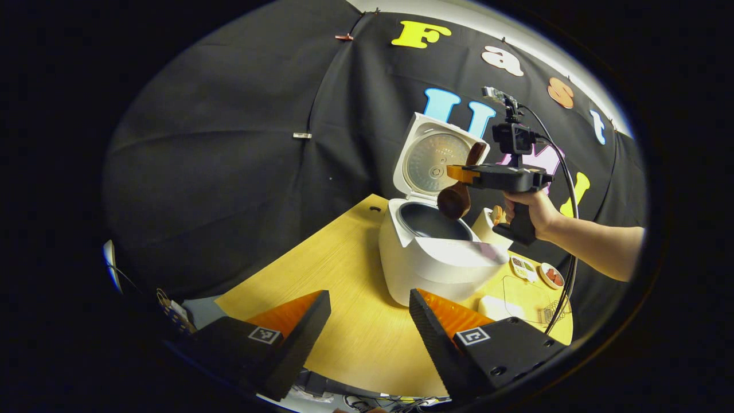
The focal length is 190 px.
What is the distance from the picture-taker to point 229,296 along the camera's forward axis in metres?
0.241

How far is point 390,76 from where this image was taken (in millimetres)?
643

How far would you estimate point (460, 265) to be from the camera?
0.825 ft

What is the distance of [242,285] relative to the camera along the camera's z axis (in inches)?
10.93

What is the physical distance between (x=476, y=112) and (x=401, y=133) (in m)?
0.378

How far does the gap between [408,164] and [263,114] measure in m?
0.585

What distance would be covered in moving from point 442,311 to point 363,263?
1.174ft

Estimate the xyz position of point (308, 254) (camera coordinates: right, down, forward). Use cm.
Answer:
(-14.8, 12.3, 42.2)

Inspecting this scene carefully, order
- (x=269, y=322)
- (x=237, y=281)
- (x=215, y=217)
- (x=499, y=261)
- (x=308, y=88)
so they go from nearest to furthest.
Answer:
(x=269, y=322) → (x=499, y=261) → (x=215, y=217) → (x=308, y=88) → (x=237, y=281)

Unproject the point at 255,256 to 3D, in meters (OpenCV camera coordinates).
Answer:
(-0.587, 0.265, 0.791)

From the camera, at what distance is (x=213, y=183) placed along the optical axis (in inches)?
18.47

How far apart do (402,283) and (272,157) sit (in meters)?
0.729

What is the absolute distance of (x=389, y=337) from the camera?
26.6cm

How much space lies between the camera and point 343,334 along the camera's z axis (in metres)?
0.257

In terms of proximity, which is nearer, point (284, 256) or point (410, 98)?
point (284, 256)

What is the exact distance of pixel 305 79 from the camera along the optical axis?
1.905 ft

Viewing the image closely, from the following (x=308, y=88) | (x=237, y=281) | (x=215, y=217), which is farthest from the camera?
(x=237, y=281)

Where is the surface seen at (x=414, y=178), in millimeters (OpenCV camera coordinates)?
(126, -102, 484)

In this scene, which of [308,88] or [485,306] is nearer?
[485,306]

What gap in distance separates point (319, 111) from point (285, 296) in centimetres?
86.8

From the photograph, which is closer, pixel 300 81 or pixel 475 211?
pixel 300 81

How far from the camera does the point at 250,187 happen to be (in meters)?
0.640

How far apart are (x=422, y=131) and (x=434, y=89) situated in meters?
0.493
